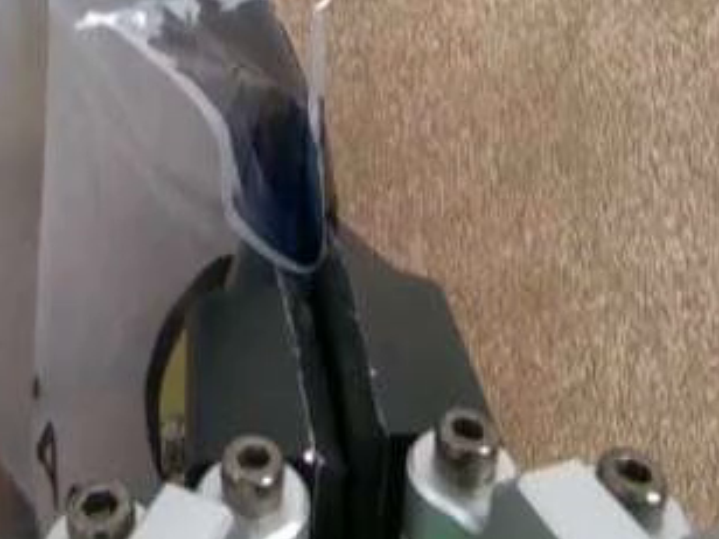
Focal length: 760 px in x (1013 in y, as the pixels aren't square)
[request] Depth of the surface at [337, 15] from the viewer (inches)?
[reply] Depth: 18.3 inches.
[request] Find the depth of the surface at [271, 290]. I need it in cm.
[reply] It's about 11.5 centimeters away.
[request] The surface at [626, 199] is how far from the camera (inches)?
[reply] Roughly 15.8 inches from the viewpoint.
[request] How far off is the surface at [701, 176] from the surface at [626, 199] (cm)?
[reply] Around 3.4 centimeters, point to point.
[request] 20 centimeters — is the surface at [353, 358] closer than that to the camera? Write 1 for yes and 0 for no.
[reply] 1
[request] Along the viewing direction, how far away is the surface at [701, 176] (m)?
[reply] About 0.400 meters from the camera.
